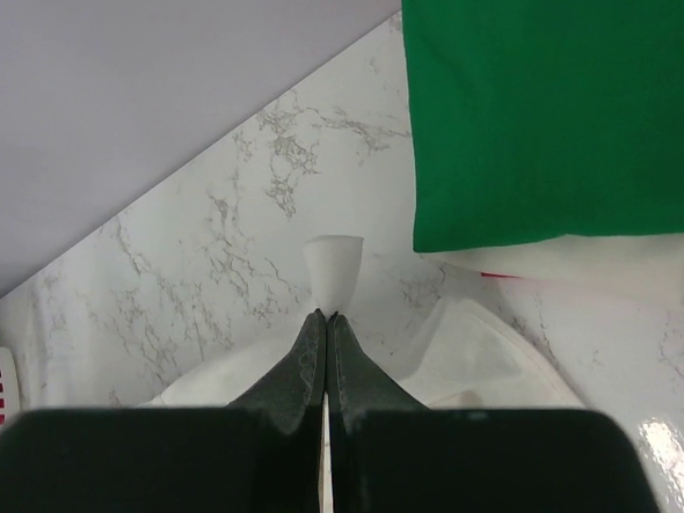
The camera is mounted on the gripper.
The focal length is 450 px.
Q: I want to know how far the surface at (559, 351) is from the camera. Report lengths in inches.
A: About 12 inches from the camera.
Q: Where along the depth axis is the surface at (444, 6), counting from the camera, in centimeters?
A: 28 centimeters, roughly.
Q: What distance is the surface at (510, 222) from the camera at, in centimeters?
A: 27 centimeters, roughly.
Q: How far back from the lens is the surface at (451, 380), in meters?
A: Roughly 0.35 meters.
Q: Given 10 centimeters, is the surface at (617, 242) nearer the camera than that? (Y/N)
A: N
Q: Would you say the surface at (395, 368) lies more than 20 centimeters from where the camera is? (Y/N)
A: Y
